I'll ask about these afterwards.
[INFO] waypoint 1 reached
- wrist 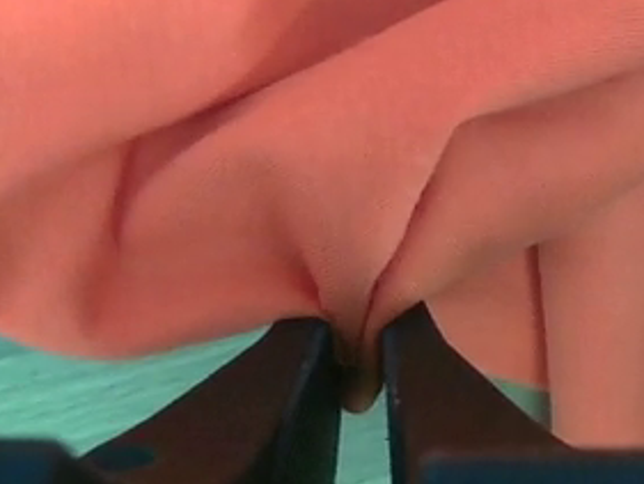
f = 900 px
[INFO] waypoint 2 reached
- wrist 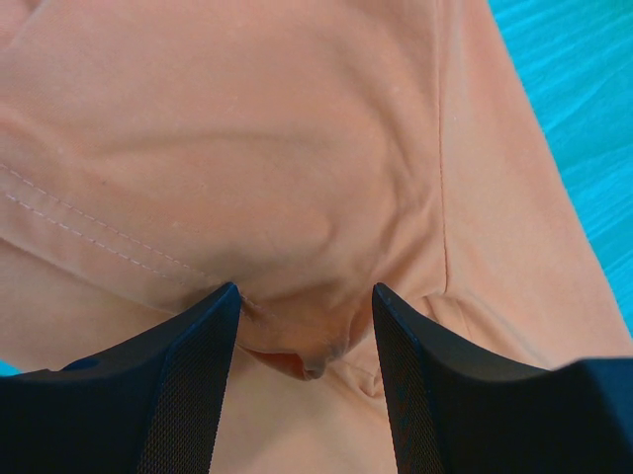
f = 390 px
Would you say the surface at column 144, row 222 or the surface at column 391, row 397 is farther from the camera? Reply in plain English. Seen from the camera, of the surface at column 144, row 222 and the surface at column 391, row 397 the further one is the surface at column 144, row 222.
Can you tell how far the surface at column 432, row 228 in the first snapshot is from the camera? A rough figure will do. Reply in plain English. The estimated depth of the surface at column 432, row 228 in the first snapshot from the camera is 133 mm.
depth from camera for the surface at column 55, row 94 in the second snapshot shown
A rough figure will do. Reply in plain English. The surface at column 55, row 94 in the second snapshot shown sits 119 mm from the camera.
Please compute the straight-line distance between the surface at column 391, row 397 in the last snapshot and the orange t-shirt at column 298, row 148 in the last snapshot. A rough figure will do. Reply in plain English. The orange t-shirt at column 298, row 148 in the last snapshot lies at a distance from the surface at column 391, row 397 in the last snapshot of about 91 mm.
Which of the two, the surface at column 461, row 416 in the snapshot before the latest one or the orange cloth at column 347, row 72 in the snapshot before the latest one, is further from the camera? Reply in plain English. Of the surface at column 461, row 416 in the snapshot before the latest one and the orange cloth at column 347, row 72 in the snapshot before the latest one, the one sitting further away is the orange cloth at column 347, row 72 in the snapshot before the latest one.
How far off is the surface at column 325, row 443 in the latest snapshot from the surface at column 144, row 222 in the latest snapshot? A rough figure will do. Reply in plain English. The surface at column 144, row 222 in the latest snapshot and the surface at column 325, row 443 in the latest snapshot are 124 mm apart.
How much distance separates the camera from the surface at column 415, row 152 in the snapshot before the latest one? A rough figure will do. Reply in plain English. Along the camera's viewing axis, the surface at column 415, row 152 in the snapshot before the latest one is 124 mm out.
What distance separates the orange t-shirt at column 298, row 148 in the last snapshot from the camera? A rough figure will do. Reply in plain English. Looking through the camera, the orange t-shirt at column 298, row 148 in the last snapshot is about 145 mm away.
